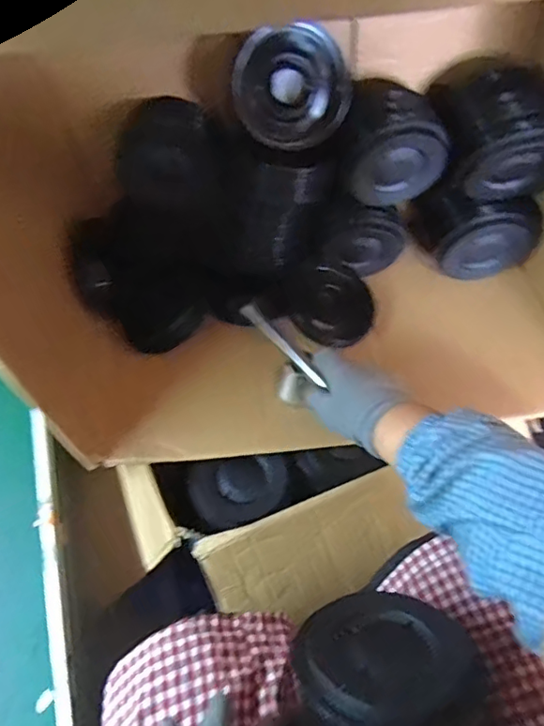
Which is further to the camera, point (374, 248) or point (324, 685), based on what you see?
point (374, 248)

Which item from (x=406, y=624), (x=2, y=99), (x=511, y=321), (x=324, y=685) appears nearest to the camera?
(x=324, y=685)

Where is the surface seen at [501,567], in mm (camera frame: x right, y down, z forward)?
(146, 130, 345)

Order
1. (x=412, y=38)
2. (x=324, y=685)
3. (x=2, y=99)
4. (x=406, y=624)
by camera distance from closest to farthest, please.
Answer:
(x=324, y=685), (x=406, y=624), (x=2, y=99), (x=412, y=38)

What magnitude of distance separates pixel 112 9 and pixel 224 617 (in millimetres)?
610

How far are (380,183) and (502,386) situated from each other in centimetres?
29.4

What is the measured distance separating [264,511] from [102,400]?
233 mm

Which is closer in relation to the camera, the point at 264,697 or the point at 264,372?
the point at 264,697

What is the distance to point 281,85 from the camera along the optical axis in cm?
58.7

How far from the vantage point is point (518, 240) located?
0.67m

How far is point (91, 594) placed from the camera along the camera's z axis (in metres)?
0.66

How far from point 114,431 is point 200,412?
104 mm

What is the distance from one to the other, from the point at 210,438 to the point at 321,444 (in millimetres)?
133

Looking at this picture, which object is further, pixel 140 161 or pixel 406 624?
pixel 140 161

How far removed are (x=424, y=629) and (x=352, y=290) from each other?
0.43m

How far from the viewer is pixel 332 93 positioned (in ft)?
1.97

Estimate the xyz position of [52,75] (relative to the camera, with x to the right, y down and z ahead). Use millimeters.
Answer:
(-237, -311, 586)

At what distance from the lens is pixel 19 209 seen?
0.61 m

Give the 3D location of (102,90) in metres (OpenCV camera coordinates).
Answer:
(-0.190, -0.306, 0.609)

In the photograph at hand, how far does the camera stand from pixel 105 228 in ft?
2.19

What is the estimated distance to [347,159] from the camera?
2.071 ft

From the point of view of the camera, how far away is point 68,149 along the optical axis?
62.5 centimetres

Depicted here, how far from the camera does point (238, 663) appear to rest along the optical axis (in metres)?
0.42
